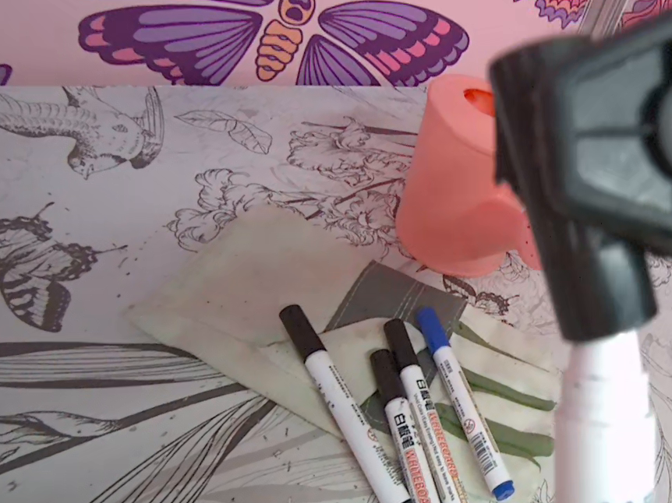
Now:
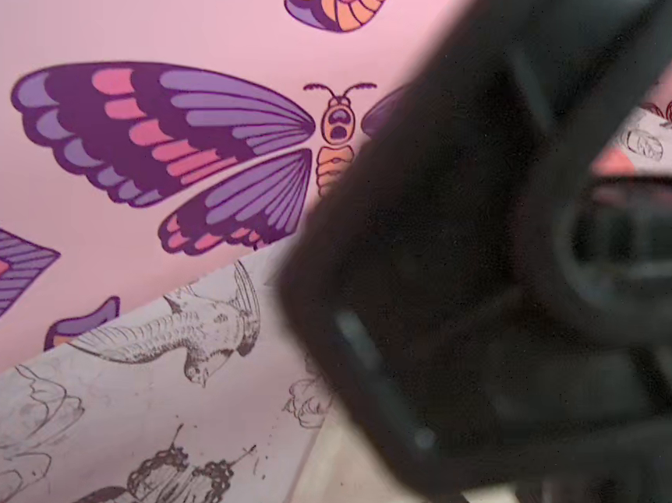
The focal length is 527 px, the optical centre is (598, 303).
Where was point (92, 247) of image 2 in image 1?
[3, 8]
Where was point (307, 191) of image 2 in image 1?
[246, 53]
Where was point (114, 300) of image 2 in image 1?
[5, 69]
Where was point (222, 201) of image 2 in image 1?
[157, 24]
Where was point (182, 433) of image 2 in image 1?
[51, 210]
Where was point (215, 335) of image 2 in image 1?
[110, 140]
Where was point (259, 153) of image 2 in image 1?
out of view
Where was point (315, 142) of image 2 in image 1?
[269, 12]
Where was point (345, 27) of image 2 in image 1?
out of view
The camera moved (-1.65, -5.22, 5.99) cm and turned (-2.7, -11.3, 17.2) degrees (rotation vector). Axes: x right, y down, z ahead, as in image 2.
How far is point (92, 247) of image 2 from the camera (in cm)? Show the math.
Same point in image 1: (3, 8)
Lens distortion: small, but non-square pixels can throw off triangulation
Depth ≈ 35.1 cm
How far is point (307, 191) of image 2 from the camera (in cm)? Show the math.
Same point in image 1: (246, 53)
Lens distortion: small, but non-square pixels can throw off triangulation
Depth ≈ 45.0 cm
